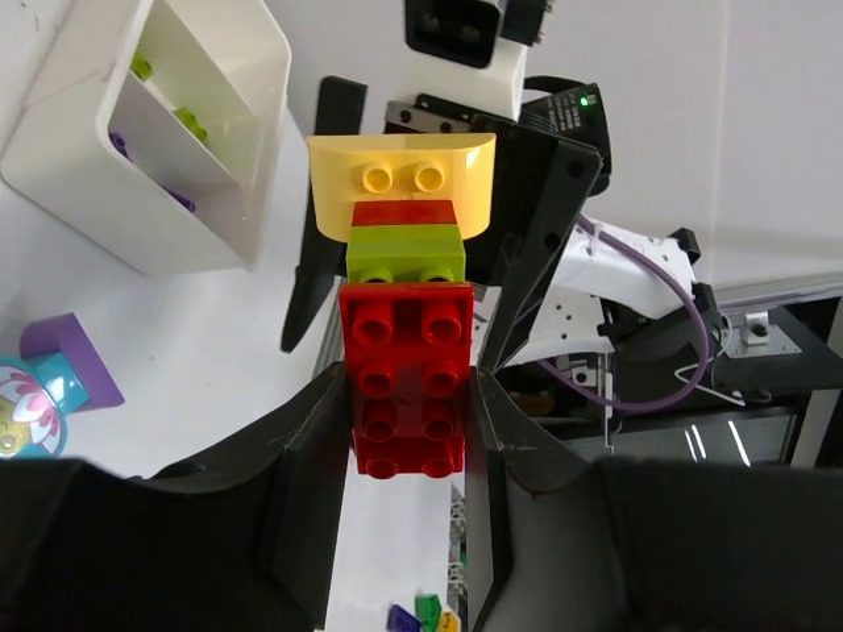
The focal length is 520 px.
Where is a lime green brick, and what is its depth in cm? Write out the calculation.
Location: (419, 250)
Endpoints: (346, 254), (464, 252)
Size in pixels = sqrt((464 - 346)**2 + (254 - 252)**2) = 118 px
Physical size ~ 3.1 cm
Distance = focal length * physical size / size in pixels = 520 * 3.1 / 118 = 13.7 cm
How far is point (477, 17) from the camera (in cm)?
21.3
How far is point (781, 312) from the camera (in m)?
0.940
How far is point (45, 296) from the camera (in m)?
0.316
